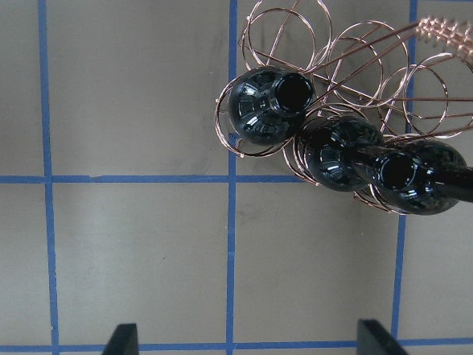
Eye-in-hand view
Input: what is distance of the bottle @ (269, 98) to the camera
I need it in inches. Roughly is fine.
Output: ~10 in
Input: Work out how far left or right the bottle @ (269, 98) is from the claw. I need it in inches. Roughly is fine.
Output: right: 1 in
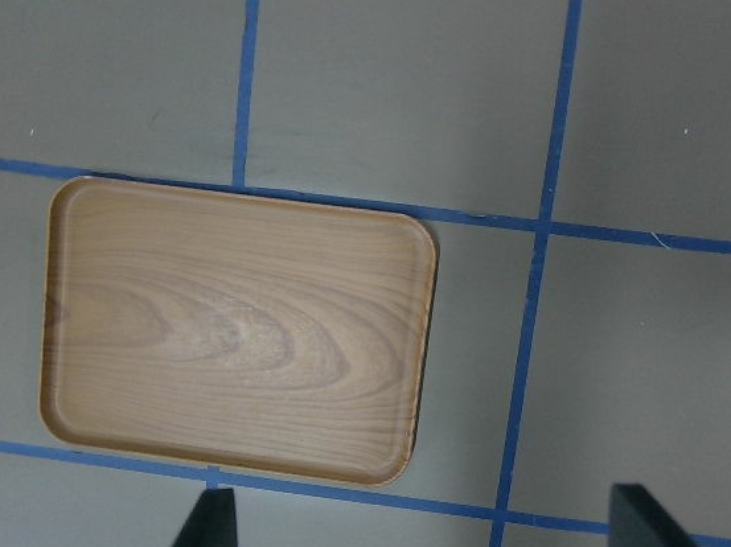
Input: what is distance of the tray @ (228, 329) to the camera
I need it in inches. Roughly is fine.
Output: ~20 in
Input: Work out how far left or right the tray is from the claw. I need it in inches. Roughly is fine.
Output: left: 5 in
